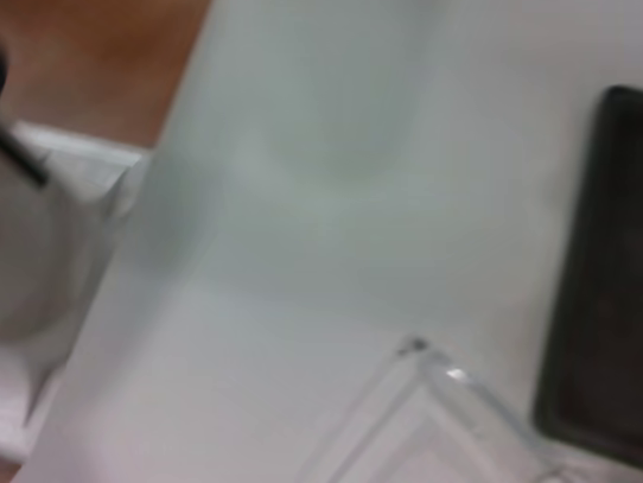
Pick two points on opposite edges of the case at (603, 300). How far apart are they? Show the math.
Actual span: about 15.3 cm
Opposite edges: (603, 96), (603, 455)
Apparent span = 455 - 96 = 359 px
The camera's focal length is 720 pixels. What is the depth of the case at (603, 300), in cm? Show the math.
Depth = focal length * actual span / apparent span = 720 * 15.3 / 359 = 30.7 cm
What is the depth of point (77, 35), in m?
1.321
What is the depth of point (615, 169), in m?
0.316
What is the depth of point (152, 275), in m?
0.311
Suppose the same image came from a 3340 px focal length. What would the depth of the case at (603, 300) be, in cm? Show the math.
Depth = focal length * actual span / apparent span = 3340 * 15.3 / 359 = 142.3 cm
